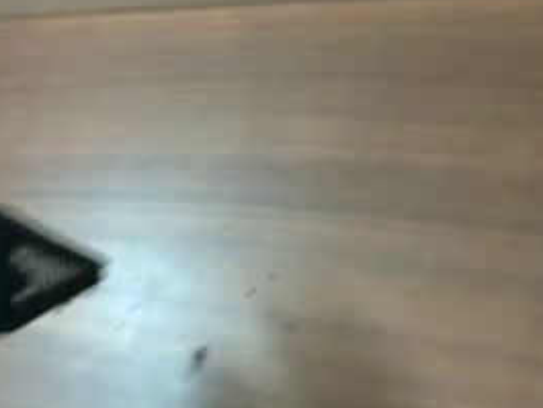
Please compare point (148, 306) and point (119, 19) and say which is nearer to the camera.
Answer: Point (148, 306)
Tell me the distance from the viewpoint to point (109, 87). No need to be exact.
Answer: 75 centimeters
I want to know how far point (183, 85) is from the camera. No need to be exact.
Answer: 71 centimeters
